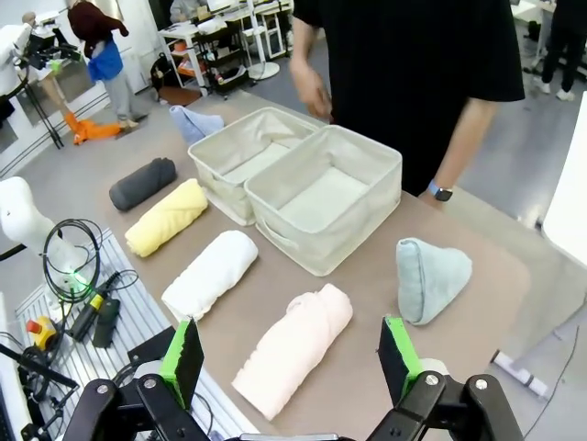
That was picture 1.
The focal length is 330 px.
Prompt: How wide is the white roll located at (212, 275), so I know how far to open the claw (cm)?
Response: approx. 8.9 centimetres

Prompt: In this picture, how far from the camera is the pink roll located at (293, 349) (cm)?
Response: approx. 49.8 centimetres

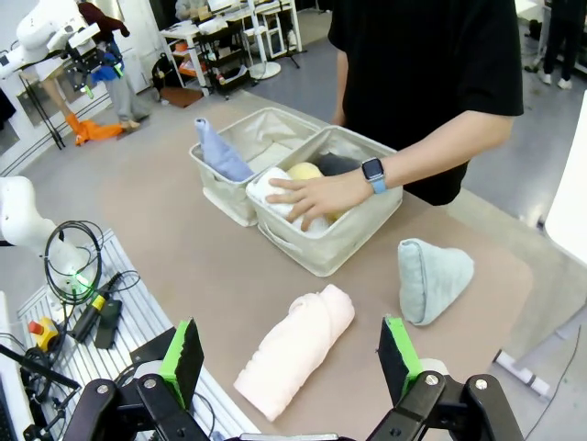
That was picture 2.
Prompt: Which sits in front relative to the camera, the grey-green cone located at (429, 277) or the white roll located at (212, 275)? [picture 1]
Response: the grey-green cone

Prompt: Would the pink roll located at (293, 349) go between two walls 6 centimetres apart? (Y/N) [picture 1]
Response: N

